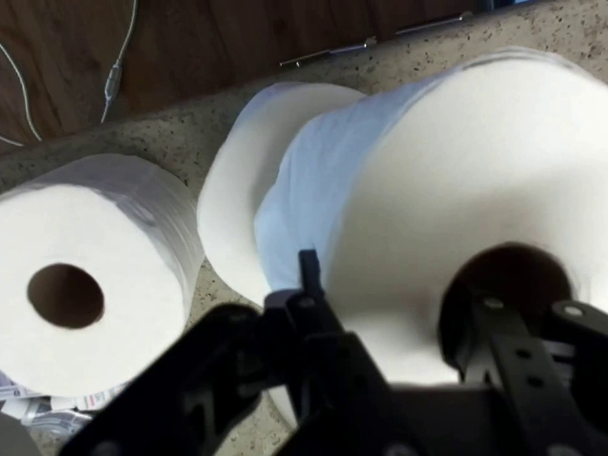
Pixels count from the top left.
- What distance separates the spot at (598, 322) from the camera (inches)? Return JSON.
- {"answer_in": 4.7}
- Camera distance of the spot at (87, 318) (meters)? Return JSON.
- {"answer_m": 0.270}
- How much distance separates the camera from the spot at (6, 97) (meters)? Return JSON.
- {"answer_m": 1.134}
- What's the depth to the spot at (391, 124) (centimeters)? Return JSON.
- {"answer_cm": 12.9}
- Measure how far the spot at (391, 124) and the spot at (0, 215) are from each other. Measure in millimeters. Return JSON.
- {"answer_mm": 217}
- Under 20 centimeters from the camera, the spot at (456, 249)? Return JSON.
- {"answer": true}
